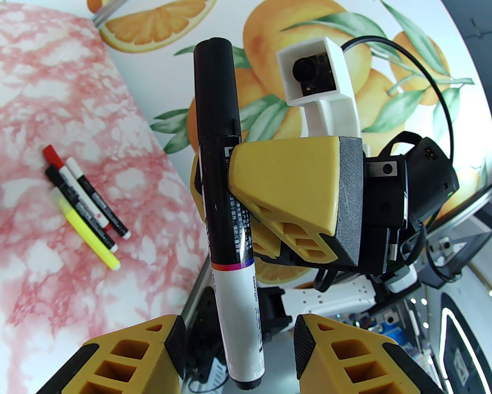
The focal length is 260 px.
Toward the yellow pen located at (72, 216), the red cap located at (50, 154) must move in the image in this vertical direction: down.
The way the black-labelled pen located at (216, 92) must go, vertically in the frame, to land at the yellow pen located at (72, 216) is down.
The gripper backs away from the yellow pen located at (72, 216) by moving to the right.
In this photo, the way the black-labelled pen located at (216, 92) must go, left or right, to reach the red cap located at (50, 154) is left.
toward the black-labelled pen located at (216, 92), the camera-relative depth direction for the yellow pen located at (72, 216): closer
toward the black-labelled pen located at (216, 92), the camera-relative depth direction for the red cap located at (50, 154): closer
